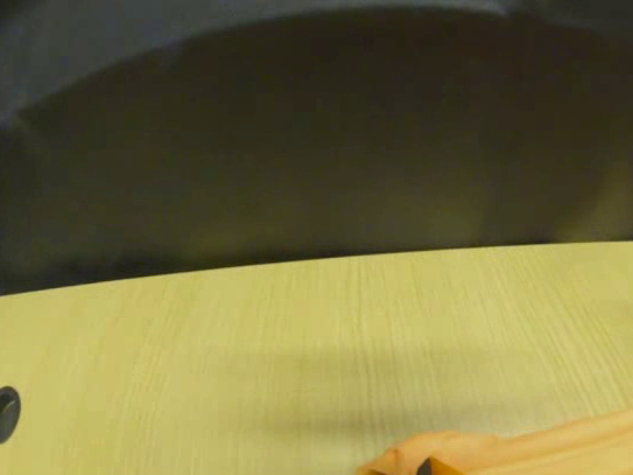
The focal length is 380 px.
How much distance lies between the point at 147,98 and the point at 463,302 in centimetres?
26.1

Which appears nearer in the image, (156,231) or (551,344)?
(551,344)

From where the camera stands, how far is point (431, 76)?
0.656 feet

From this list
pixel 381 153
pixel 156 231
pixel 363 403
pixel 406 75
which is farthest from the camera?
pixel 156 231

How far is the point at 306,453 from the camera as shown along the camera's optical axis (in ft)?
0.506

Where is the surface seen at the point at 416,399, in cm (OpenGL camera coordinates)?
(5.0, -9.6, -17.2)

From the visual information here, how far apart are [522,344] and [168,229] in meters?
0.264

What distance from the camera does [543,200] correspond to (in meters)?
0.245

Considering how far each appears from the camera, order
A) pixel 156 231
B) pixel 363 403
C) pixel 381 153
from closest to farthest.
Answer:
1. pixel 363 403
2. pixel 381 153
3. pixel 156 231

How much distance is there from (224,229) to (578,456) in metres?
0.276

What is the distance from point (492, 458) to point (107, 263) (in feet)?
1.063

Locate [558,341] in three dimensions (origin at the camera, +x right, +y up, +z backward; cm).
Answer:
(14.9, -7.0, -18.7)

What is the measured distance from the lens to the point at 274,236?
0.276m

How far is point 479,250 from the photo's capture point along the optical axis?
27.5 centimetres

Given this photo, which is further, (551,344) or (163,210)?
(163,210)

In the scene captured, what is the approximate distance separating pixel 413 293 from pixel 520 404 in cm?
11.1

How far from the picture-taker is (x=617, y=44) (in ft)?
0.530

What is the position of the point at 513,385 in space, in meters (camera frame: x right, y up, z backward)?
(0.106, -0.091, -0.167)

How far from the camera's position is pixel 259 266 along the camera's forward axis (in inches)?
11.33

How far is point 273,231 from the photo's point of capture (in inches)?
10.75

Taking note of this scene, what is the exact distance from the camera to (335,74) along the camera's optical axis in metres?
0.204

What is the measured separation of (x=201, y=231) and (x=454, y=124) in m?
0.195

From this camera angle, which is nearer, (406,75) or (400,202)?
(406,75)
